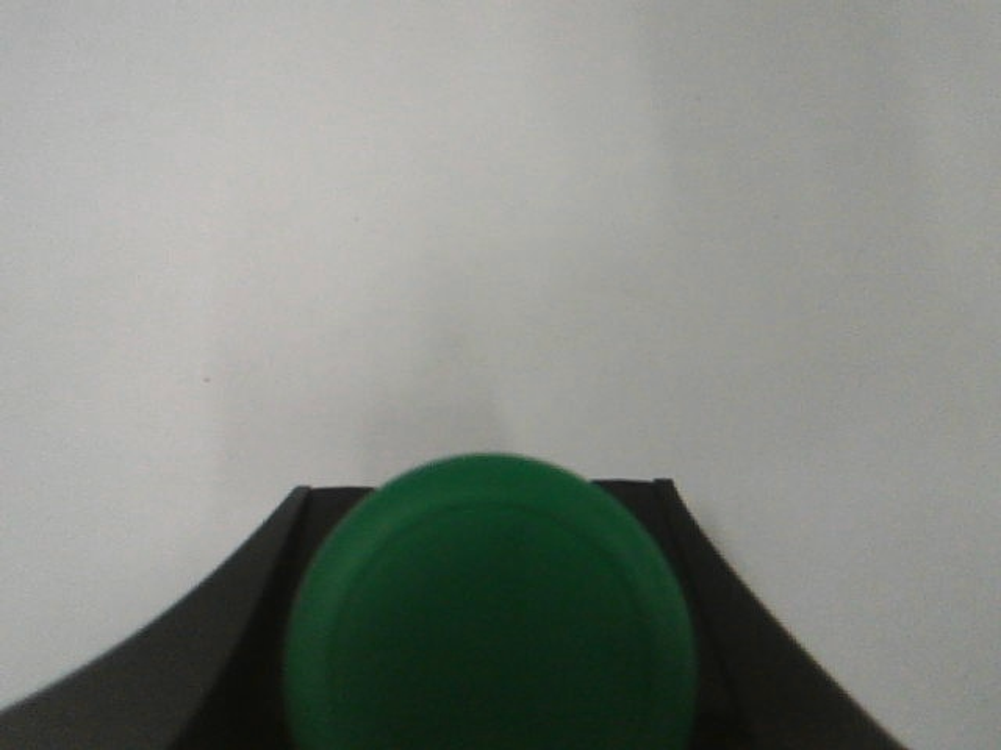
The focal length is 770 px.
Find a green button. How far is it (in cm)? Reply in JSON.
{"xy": [488, 608], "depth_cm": 7.8}
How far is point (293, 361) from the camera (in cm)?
15.8
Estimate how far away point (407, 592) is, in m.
0.078
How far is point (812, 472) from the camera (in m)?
0.153
